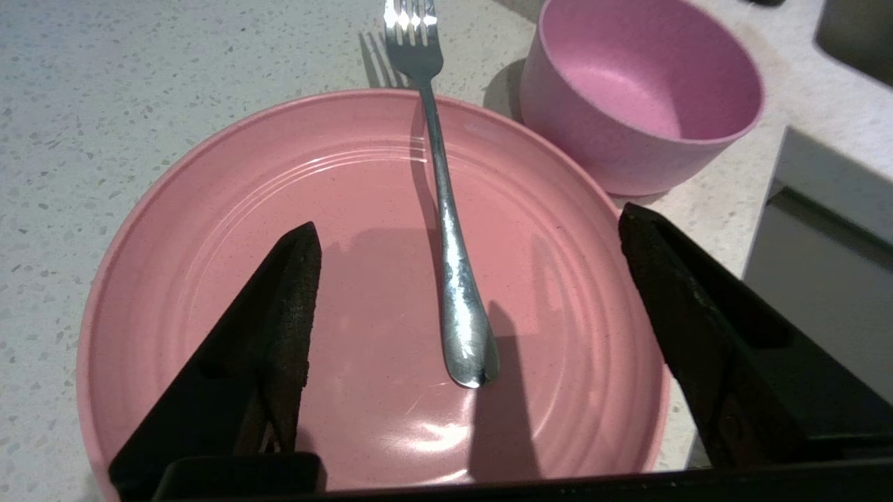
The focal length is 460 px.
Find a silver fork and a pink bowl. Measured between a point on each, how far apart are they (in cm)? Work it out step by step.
Silver fork: at (476, 346), depth: about 17.2 cm
Pink bowl: at (643, 86), depth: about 26.0 cm
Gap in the image plane: about 16.8 cm
Depth gap = 26.0 - 17.2 = 8.8 cm
Distance = sqrt(gap in the image plane^2 + depth gap^2) = sqrt(16.8^2 + 8.8^2) = 19.0 cm
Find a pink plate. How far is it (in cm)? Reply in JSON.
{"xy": [321, 161], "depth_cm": 20.3}
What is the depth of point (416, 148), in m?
0.215
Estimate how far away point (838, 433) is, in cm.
6.9
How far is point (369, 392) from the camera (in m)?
0.166
